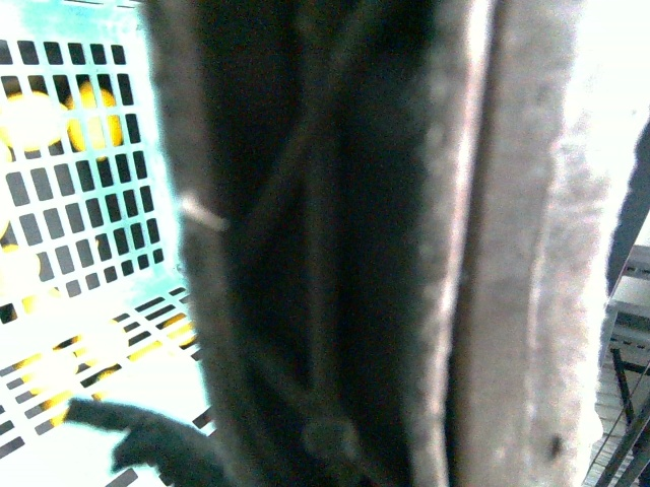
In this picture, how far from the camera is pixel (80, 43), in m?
Depth: 0.267 metres.
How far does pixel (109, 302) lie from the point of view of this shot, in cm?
It's about 32.3 centimetres away.
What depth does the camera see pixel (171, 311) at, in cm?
Approximately 32.2 centimetres.
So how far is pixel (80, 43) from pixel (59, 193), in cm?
That's roughly 10.1 centimetres.
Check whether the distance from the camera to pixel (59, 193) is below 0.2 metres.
No.
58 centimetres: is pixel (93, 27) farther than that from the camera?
No.
